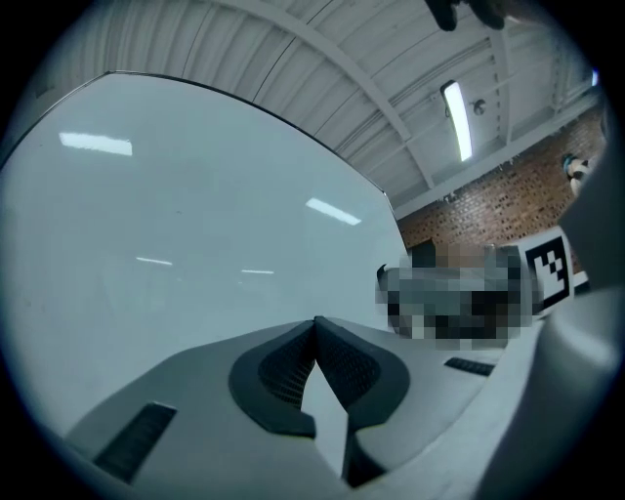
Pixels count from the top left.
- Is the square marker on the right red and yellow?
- No, the marker is black and white.
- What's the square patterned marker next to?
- It's next to the pixelated patch, just to the right of it.
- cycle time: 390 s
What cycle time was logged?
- 390 s
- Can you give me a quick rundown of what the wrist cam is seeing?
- The gripper's dark ribbed fingers are at the bottom, in front of a big, glossy pale panel that reflects the lights. Above it is a white ribbed ceiling with a lit fixture, and there's a brick wall off to the right. Part of the view at right is pixelated, near a black-and-white square marker.
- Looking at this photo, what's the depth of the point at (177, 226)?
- 113 millimeters.
